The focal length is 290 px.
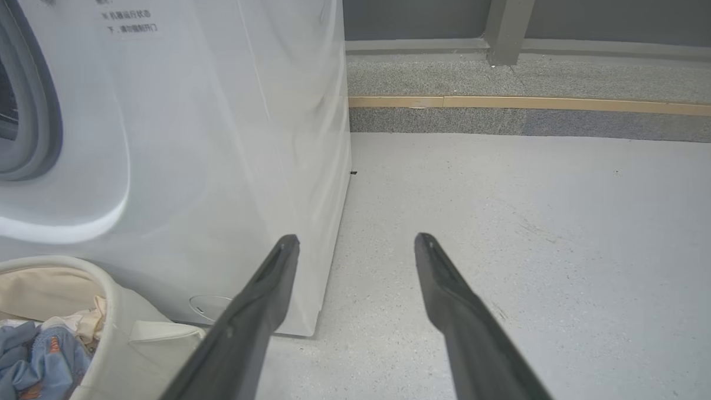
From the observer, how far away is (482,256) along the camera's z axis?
0.560 metres

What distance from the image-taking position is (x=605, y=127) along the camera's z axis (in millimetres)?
800

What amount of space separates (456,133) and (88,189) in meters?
0.841

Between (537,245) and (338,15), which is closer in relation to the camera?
(338,15)

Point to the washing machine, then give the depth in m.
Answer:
[216,137], 0.193 m

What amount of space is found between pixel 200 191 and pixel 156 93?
8.2cm

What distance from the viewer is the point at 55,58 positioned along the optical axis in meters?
0.186

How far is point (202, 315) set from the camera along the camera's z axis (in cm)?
41.9

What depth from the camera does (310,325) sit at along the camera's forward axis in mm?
411

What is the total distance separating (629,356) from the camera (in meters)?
0.416

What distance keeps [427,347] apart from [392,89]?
0.681 metres

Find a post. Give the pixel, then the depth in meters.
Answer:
(511, 24), 0.850 meters

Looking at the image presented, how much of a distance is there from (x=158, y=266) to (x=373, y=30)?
966mm

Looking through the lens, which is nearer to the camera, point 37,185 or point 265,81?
point 265,81

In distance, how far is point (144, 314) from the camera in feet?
1.087

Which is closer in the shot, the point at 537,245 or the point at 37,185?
the point at 37,185

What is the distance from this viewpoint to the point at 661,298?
0.475 m

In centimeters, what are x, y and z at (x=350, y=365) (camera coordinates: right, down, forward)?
(-0.8, 24.6, 43.1)

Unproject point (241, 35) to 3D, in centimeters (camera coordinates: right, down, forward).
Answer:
(-7.5, -10.8, 18.8)

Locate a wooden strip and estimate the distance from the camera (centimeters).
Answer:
(541,102), 78.3 centimeters
